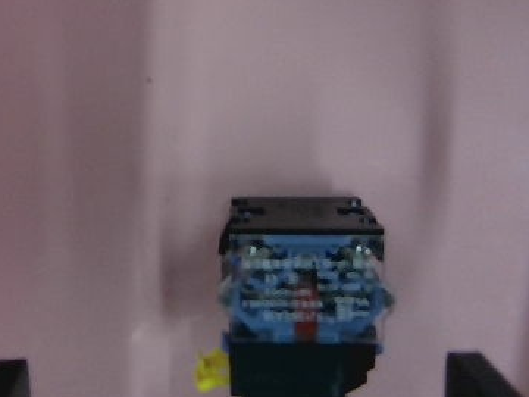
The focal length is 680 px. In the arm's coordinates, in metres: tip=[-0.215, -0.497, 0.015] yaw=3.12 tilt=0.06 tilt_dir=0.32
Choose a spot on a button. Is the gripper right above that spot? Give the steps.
Button: pixel (304, 309)
Where the gripper would land: (232, 371)
Error right in the image ≈ 0.015 m
Error up in the image ≈ 0.022 m
Image right, in the arm's axes = (cos(yaw), sin(yaw)) = (cos(3.12), sin(3.12)) = (-1.000, 0.022)
Image up, in the arm's axes = (-sin(yaw), cos(yaw)) = (-0.022, -1.000)
Move = error right * image right + error up * image up = 0.015 * (-1.000, 0.022) + 0.022 * (-0.022, -1.000) = (-0.015, -0.022) m
New position = tip + move = (-0.215, -0.497) + (-0.015, -0.022) = (-0.230, -0.519) m
Distance to move = sqrt((-0.015)^2 + (-0.022)^2) = 0.027 m
Lined up (within 0.02 m)? 0.027 >= 0.02, so no
